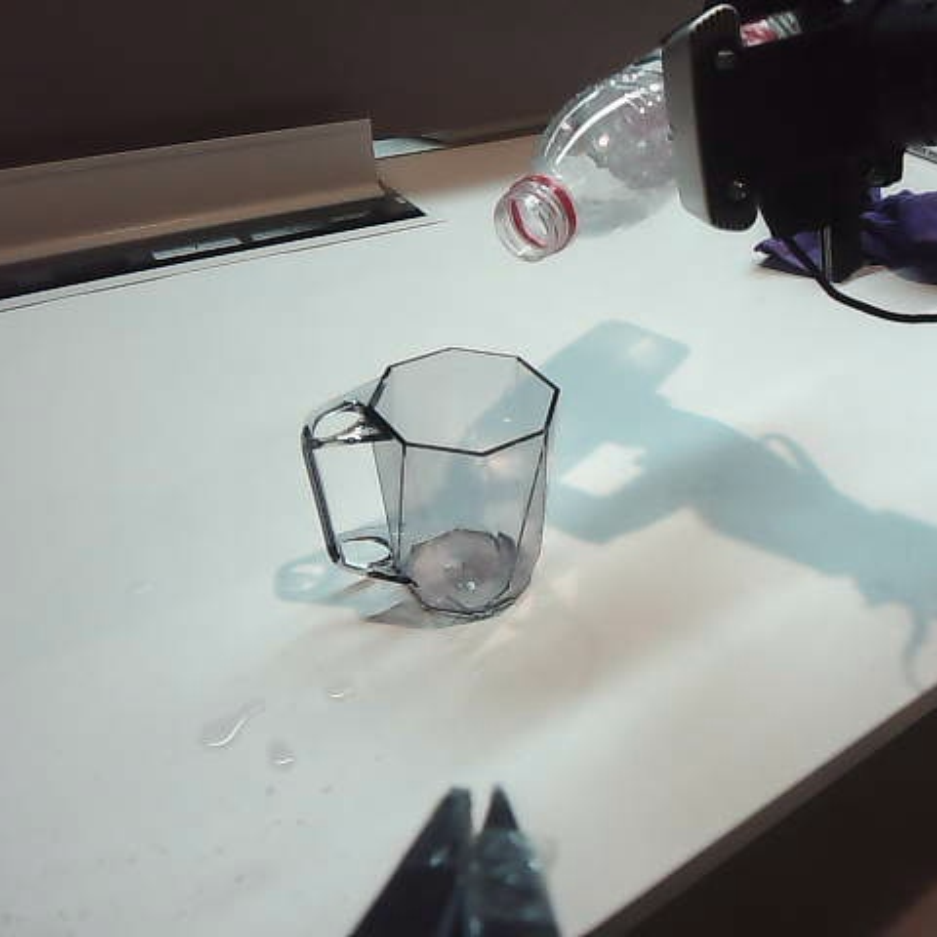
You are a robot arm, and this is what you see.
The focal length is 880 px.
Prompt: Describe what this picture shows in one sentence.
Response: A black robot gripper holds a clear plastic bottle tilted above a white table, where a transparent grey mug stands near a few drops of liquid.

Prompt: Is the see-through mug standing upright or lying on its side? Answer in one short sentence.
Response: The mug is standing upright.

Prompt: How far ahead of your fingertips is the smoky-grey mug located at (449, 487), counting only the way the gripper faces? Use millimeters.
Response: roughly 242 mm

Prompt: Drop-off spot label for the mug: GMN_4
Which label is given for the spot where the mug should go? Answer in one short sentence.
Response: The mug should go to GMN_4.

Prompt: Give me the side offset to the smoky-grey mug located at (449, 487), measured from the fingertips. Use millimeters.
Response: 39 mm left

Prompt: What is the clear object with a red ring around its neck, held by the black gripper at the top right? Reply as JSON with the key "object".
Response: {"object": "plastic bottle"}

